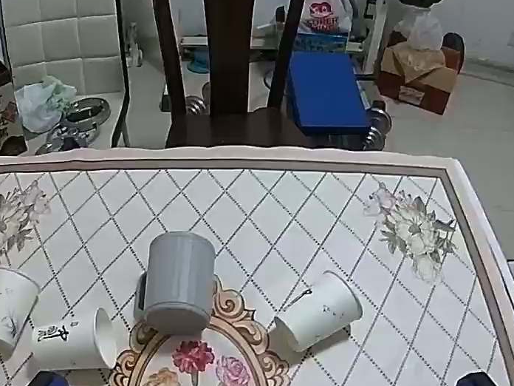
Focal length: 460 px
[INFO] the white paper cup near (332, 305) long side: 10.1 cm
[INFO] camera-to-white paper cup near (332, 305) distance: 53.0 cm
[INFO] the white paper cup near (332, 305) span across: 5.7 cm
